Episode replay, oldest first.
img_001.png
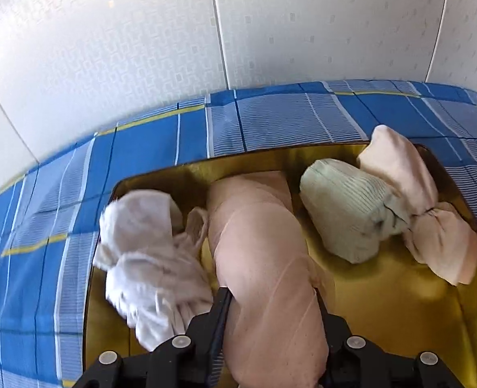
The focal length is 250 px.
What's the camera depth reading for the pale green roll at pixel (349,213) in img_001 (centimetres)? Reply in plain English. Roughly 14.3 centimeters.
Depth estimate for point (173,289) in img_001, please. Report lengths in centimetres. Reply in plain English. Depth: 12.7 centimeters.
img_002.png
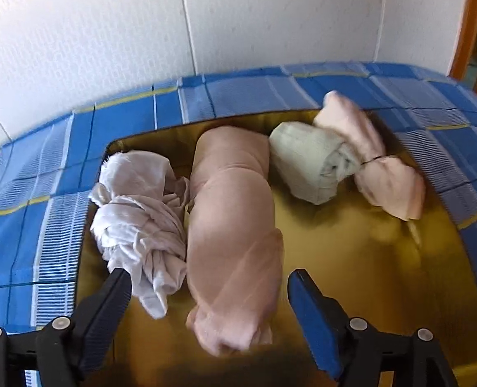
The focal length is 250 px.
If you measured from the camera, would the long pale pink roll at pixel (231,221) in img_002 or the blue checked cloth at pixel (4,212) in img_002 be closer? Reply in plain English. The long pale pink roll sits closer.
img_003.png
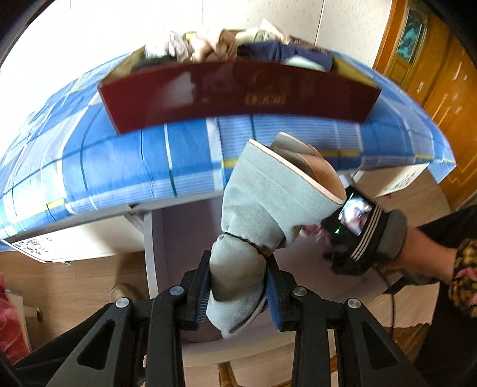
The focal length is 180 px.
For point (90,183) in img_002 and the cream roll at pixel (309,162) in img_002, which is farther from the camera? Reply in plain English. Point (90,183) in img_002 is further.
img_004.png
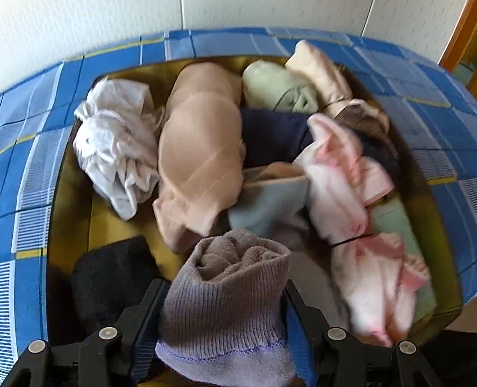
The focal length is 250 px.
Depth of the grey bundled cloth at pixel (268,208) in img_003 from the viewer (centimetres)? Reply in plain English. That's 8.7 centimeters.
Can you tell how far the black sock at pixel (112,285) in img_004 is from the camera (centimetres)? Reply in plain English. Around 11.7 centimeters.
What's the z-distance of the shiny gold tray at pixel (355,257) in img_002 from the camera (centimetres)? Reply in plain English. The shiny gold tray at pixel (355,257) in img_002 sits about 19.4 centimeters away.
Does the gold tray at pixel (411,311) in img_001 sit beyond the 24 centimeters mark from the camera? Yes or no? no
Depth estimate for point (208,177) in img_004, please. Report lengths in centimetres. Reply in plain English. That's 13.3 centimeters.
